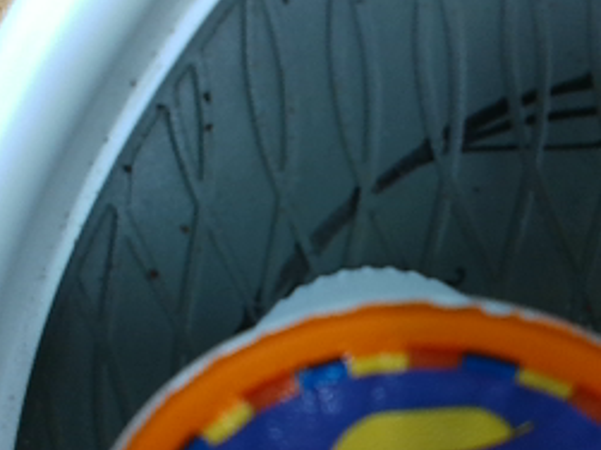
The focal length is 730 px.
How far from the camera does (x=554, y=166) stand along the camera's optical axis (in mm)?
87

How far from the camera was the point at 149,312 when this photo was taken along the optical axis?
0.093 m

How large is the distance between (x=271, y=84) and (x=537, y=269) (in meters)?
0.039

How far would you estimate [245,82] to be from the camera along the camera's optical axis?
0.284ft

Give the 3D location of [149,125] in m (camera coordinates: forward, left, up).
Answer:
(0.088, 0.018, 0.012)

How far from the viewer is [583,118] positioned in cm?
8.5

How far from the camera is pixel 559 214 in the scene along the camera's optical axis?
88 mm

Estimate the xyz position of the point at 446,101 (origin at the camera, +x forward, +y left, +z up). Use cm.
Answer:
(8.6, -1.7, 1.5)

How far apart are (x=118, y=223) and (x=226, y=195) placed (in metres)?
0.014

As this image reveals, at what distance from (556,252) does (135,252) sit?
0.170ft

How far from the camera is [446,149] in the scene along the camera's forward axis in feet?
0.285

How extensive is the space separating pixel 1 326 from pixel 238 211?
3.1 cm

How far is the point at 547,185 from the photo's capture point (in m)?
0.087

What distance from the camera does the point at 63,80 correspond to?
8.0 centimetres

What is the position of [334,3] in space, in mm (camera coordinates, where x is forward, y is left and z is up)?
(84, -4, 26)

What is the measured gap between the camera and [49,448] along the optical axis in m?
0.097
